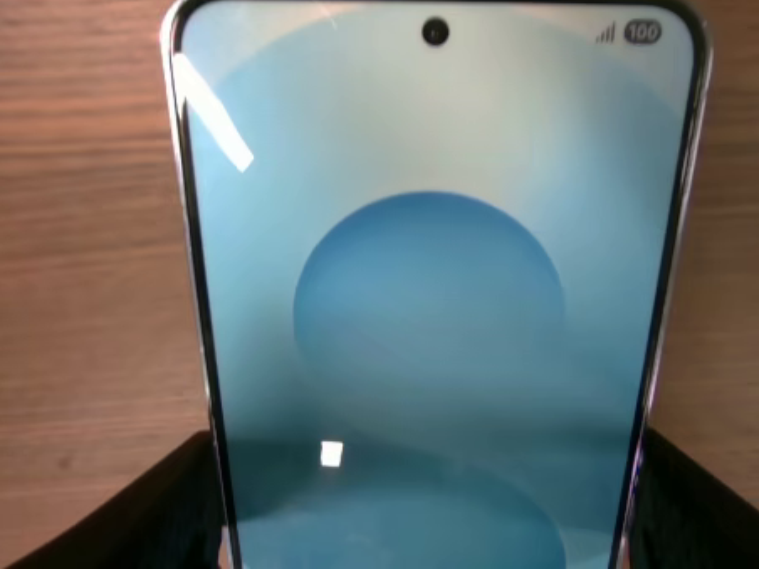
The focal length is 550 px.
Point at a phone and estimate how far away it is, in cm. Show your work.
Location: (437, 133)
Edges: (193, 275), (669, 275)
Span in the image = 669 - 193 = 476 px
Real span ≈ 7.0 cm
Distance = focal length * real span / span in the image = 550 * 7.0 / 476 = 8.1 cm
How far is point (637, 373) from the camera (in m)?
0.085
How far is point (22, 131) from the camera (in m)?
0.114
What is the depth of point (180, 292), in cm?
12.7
